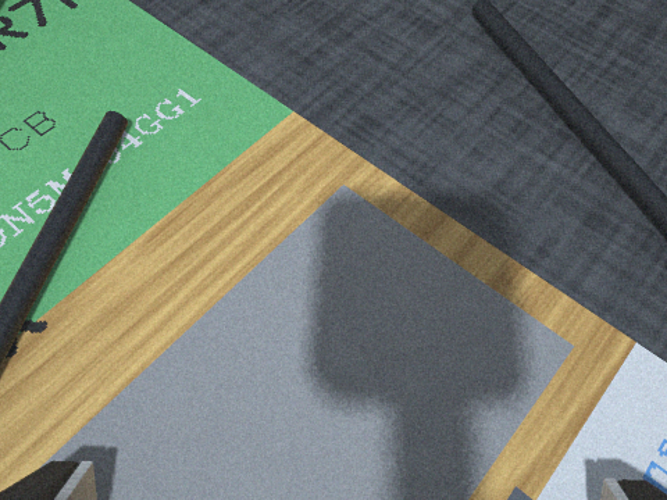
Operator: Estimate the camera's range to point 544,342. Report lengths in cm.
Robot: approximately 12.2 cm
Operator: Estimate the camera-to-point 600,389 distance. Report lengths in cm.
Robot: approximately 11.7 cm
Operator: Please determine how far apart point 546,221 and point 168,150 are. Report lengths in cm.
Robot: approximately 9.1 cm
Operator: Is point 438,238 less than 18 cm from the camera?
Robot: yep
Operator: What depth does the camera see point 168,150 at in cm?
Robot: approximately 14.6 cm
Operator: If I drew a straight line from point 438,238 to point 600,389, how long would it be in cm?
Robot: approximately 4.5 cm
